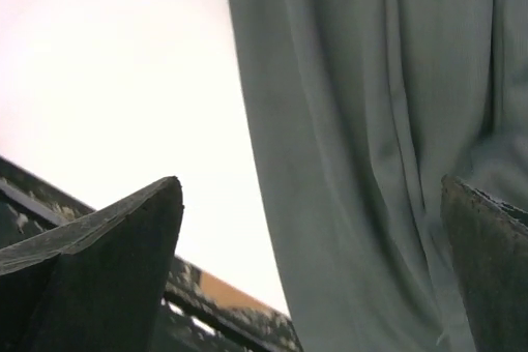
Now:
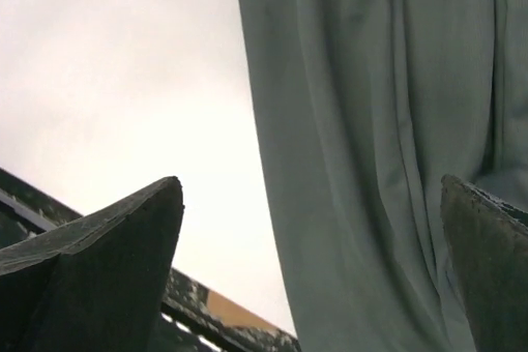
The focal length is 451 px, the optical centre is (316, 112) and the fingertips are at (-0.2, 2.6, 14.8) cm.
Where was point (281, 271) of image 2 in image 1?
[273, 251]
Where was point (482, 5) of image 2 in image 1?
out of view
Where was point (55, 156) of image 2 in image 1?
[37, 136]
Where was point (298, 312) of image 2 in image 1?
[292, 295]
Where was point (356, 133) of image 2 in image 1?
[347, 105]
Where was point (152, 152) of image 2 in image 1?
[135, 133]
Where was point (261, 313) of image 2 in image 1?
[253, 293]
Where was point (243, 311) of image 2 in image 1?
[237, 291]
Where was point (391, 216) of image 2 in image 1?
[385, 193]
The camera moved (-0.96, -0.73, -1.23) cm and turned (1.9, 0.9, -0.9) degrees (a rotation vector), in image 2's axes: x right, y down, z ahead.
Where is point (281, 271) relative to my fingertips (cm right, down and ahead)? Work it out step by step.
Match in image 1: (273, 251)
Lens distortion: small
With the camera's turn undone = (273, 251) rotated by (-1.9, -0.9, 0.9) degrees = (263, 267)
Shift in x = 263 - 281 = -18 px
Pixels from centre = 263 - 316 = -53 px
Depth = (focal length * move right - pixels from centre * move ahead) / shift = (451 * (-0.96) - (-53) * (-1.23)) / (-18) = (-432.96 - 65.19) / (-18) = -498.15 / (-18) = 27.7 cm
Right of the camera = (x - centre x) * depth / focal length = (281 - 316) * 27.7 / 451 = -2.1 cm
Down from the camera = (y - centre y) * depth / focal length = (271 - 112) * 27.7 / 451 = 9.8 cm
From the fingertips = (right, down, depth) - fingertips = (-2.1, 9.8, 27.7) - (-0.2, 2.6, 14.8) = (-1.9, 7.2, 12.9) cm
Would closing now pinch that exact spot? no
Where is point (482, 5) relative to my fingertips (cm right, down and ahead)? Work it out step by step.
Match in image 1: out of view, so can't triangulate
Estimated depth ~ 23.4 cm
Right of the camera = (x - centre x) * depth / focal length = (482 - 316) * 23.4 / 451 = 8.6 cm
Down from the camera = (y - centre y) * depth / focal length = (5 - 112) * 23.4 / 451 = -5.6 cm
From the fingertips = (right, down, depth) - fingertips = (8.6, -5.6, 23.4) - (-0.2, 2.6, 14.8) = (8.8, -8.2, 8.6) cm
Would closing now pinch that exact spot? no
